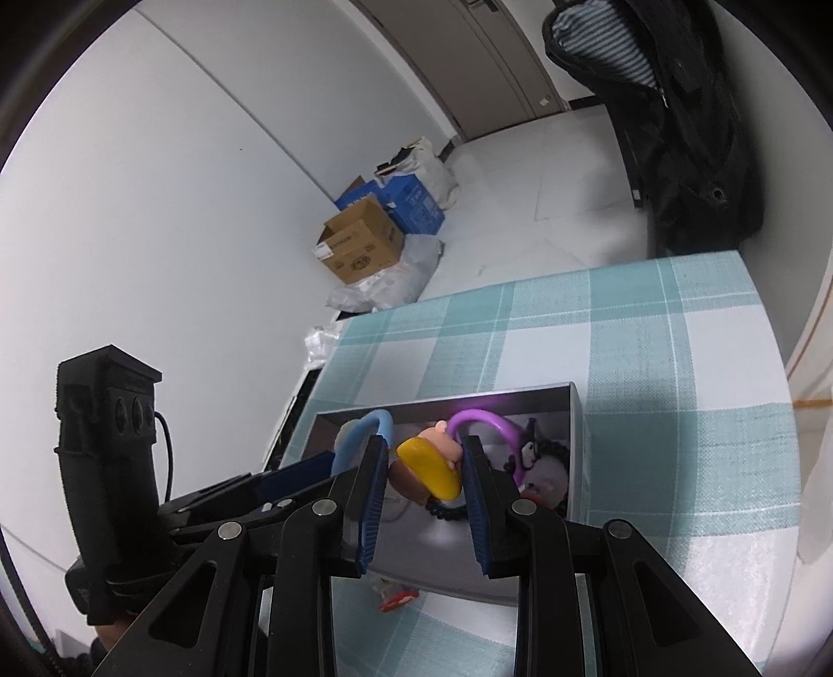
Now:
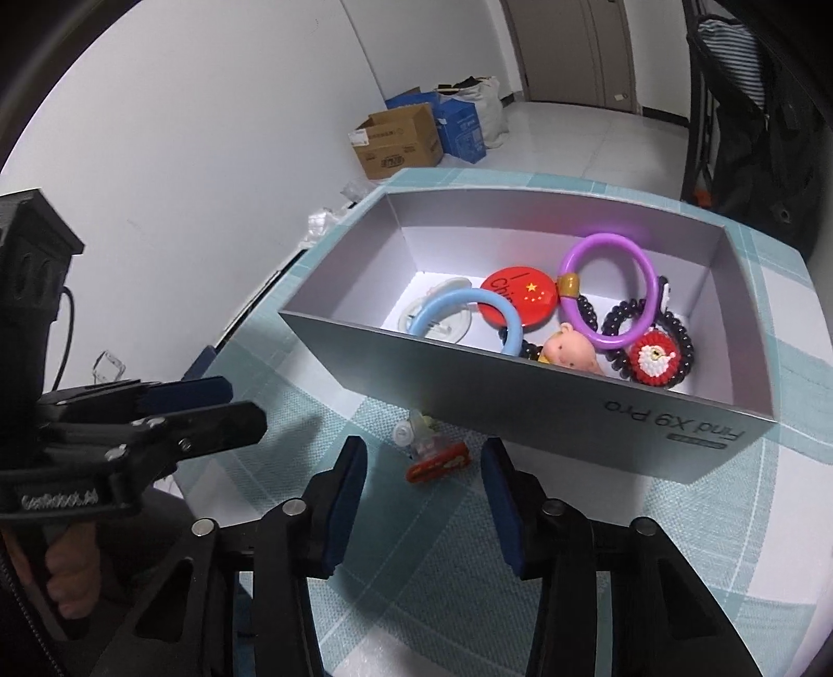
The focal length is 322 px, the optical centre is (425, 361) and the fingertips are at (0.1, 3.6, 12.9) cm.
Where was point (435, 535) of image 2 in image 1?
[408, 641]
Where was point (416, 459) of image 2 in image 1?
[382, 600]
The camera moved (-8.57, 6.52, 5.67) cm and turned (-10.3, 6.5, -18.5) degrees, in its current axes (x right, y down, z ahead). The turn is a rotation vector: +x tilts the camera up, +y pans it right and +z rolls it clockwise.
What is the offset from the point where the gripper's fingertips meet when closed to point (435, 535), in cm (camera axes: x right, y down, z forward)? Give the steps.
In image 1: (408, 641)
Lens distortion: too large to triangulate
Depth by eye ~ 11.7 cm
Right of the camera ~ 0.4 cm
Down from the camera ~ 7.1 cm
Offset = (right, down, depth) - fingertips = (0.4, 7.1, 11.7) - (0.1, 3.6, 12.9) = (0.3, 3.5, -1.2) cm
Would closing now pinch that exact spot? no
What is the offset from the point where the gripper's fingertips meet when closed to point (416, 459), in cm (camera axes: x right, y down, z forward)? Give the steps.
In image 1: (382, 600)
Lens distortion: too large to triangulate
Depth by eye ~ 12.5 cm
Right of the camera = (x - centre x) * depth / focal length = (416 - 425) * 12.5 / 322 = -0.3 cm
Down from the camera = (y - centre y) * depth / focal length = (459 - 361) * 12.5 / 322 = 3.8 cm
Offset = (right, down, depth) - fingertips = (-0.3, 3.8, 12.5) - (0.1, 3.6, 12.9) = (-0.4, 0.2, -0.4) cm
Would closing now pinch that exact spot? yes
